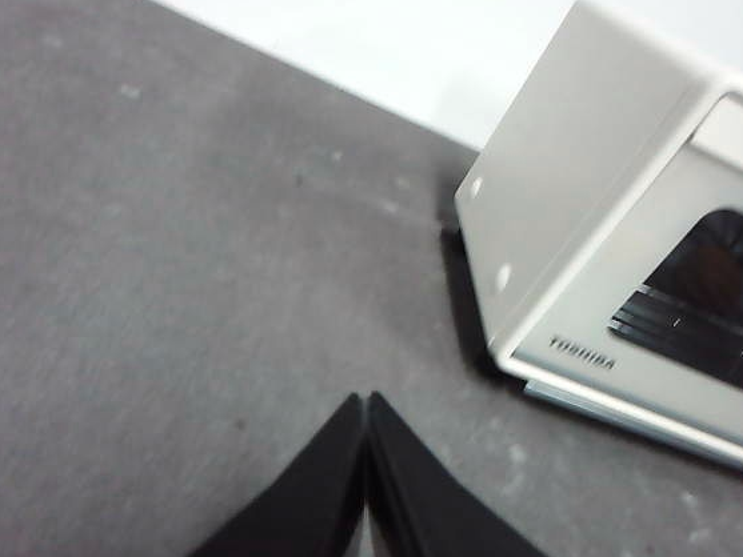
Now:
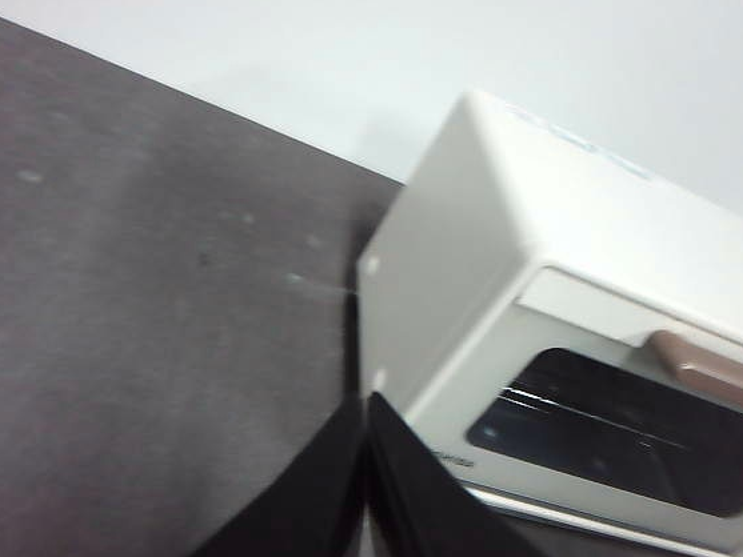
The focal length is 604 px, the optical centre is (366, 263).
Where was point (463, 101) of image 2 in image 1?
[580, 3]
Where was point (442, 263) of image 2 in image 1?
[578, 141]
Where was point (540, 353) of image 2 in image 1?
[706, 217]
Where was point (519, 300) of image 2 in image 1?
[693, 139]
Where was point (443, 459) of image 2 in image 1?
[577, 356]
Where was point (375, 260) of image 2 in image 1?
[477, 181]
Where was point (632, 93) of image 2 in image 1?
[724, 51]
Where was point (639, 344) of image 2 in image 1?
out of view
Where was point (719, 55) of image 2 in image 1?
out of view
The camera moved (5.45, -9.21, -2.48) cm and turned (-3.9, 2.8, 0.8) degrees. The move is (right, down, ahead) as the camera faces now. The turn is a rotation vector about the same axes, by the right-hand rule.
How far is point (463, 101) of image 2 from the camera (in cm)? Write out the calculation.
In image 1: (580, 3)
Lens distortion: small
Without the rotation = (580, 3) rotated by (3.9, -2.8, -0.8) degrees = (550, -45)
Shift in y = -45 − 101 = -146 px
Pixels from centre = -45 − 263 = -308 px
Depth = (focal length × move down − pixels from centre × move ahead) ÷ shift = (604 × (-9.21) − (-308) × (-2.48)) ÷ (-146) = (-5562.84 − 763.84) ÷ (-146) = -6326.68 ÷ (-146) = 43.3 cm
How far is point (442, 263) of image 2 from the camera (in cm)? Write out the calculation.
In image 1: (578, 141)
Lens distortion: small
Without the rotation = (578, 141) rotated by (3.9, -2.8, -0.8) degrees = (547, 97)
Shift in y = 97 − 263 = -166 px
Pixels from centre = 97 − 263 = -166 px
Depth = (focal length × move down − pixels from centre × move ahead) ÷ shift = (604 × (-9.21) − (-166) × (-2.48)) ÷ (-166) = (-5562.84 − 411.68) ÷ (-166) = -5974.52 ÷ (-166) = 36.0 cm
